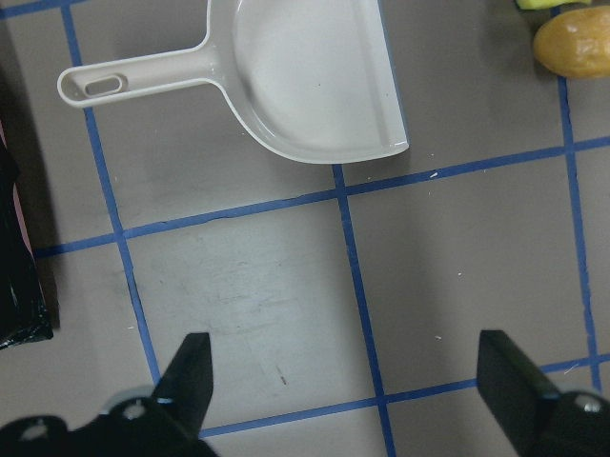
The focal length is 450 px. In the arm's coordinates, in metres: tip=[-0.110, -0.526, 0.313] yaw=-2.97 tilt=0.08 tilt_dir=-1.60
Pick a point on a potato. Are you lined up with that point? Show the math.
Potato: pixel (573, 42)
Spot straight below the gripper: (326, 226)
Offset right in the picture ≈ 0.220 m
Offset up in the picture ≈ 0.168 m
Picture right, in the arm's axes = (cos(yaw), sin(yaw)) = (cos(-2.97), sin(-2.97)) = (-0.985, -0.171)
Picture up, in the arm's axes = (-sin(yaw), cos(yaw)) = (0.171, -0.985)
Move = offset right × picture right + offset up × picture up = 0.220 × (-0.985, -0.171) + 0.168 × (0.171, -0.985) = (-0.188, -0.203) m
Goal = tip + move = (-0.110, -0.526) + (-0.188, -0.203) = (-0.298, -0.729) m
Length of the move = √((-0.188)² + (-0.203)²) = 0.277 m
Lined up (within 0.02 m)? 0.277 ≥ 0.02, so no
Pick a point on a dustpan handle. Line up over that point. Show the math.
Dustpan handle: pixel (93, 85)
Spot straight below the gripper: (326, 226)
Offset right in the picture ≈ -0.200 m
Offset up in the picture ≈ 0.135 m
Picture right, in the arm's axes = (cos(yaw), sin(yaw)) = (cos(-2.97), sin(-2.97)) = (-0.985, -0.171)
Picture up, in the arm's axes = (-sin(yaw), cos(yaw)) = (0.171, -0.985)
Move = offset right × picture right + offset up × picture up = -0.200 × (-0.985, -0.171) + 0.135 × (0.171, -0.985) = (0.220, -0.099) m
Goal = tip + move = (-0.110, -0.526) + (0.220, -0.099) = (0.110, -0.625) m
Length of the move = √(0.220² + (-0.099)²) = 0.241 m
Lined up to begin with (within 0.02 m)? 0.241 ≥ 0.02, so no
